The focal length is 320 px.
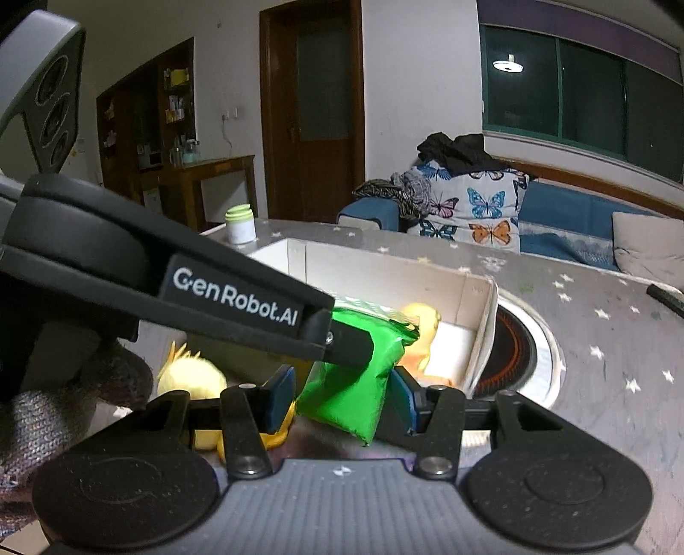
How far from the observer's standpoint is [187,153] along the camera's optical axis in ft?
7.80

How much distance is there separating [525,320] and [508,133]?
7.527 ft

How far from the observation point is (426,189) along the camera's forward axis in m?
1.57

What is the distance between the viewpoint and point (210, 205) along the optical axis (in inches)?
110.86

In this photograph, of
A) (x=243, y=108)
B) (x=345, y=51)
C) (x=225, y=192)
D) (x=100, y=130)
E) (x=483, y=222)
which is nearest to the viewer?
(x=483, y=222)

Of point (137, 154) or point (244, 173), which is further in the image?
point (137, 154)

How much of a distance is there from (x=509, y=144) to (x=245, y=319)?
2563 mm

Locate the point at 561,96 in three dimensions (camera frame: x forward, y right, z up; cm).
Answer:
(172.3, 177.5, 161.3)

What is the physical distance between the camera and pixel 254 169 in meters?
2.44

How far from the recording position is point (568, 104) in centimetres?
172.7

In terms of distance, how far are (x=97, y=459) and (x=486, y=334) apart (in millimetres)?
255

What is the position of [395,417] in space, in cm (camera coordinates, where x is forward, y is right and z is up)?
(20.8, 3.7, -8.5)

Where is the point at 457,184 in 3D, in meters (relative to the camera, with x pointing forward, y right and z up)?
(1.536, 0.614, 0.590)

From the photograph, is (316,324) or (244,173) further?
(244,173)

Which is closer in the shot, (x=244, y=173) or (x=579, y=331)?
(x=579, y=331)

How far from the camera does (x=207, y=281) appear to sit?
2.39 inches

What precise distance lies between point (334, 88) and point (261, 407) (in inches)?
101.04

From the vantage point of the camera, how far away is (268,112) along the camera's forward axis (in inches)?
84.77

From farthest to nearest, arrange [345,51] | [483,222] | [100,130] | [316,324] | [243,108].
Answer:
[100,130]
[243,108]
[345,51]
[483,222]
[316,324]

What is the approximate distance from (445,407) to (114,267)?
0.289 ft

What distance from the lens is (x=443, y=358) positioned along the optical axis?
12.27 inches

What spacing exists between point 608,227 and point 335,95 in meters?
2.14

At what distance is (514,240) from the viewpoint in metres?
1.44
